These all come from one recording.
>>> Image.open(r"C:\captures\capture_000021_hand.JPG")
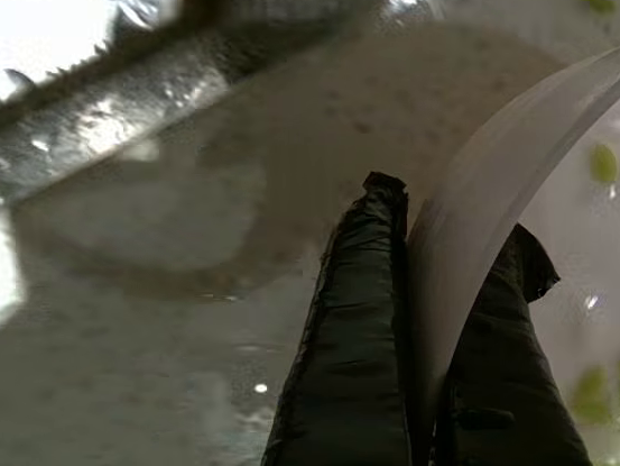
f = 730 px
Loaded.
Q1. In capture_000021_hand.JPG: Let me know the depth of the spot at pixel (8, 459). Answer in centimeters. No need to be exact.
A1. Roughly 18 centimeters from the viewpoint.

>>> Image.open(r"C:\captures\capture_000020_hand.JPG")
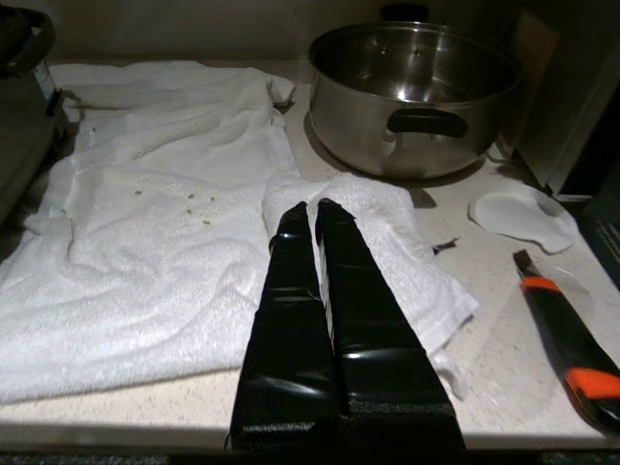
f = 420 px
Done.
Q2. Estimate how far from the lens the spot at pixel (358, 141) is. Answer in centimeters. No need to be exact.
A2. Maybe 48 centimeters.

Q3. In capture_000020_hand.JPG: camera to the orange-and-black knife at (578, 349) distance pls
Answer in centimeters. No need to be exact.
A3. Approximately 35 centimeters.

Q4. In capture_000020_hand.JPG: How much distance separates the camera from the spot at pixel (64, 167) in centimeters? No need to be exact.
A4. It's about 48 centimeters away.

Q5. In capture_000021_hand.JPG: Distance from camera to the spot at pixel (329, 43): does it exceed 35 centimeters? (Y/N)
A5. N

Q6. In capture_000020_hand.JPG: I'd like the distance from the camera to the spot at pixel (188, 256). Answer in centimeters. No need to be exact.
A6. I'd say 40 centimeters.

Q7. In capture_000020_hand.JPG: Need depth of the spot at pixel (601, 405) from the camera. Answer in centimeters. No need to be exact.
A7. 31 centimeters from the camera.

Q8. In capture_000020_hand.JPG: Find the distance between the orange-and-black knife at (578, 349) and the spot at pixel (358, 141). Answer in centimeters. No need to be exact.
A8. I get 29 centimeters.

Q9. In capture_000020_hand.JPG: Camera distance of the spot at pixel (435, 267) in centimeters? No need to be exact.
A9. The spot at pixel (435, 267) sits about 36 centimeters away.

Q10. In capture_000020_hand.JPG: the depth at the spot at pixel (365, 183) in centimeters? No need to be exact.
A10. Depth: 38 centimeters.

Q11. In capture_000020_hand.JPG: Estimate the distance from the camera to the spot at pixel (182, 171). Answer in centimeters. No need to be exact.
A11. 50 centimeters from the camera.

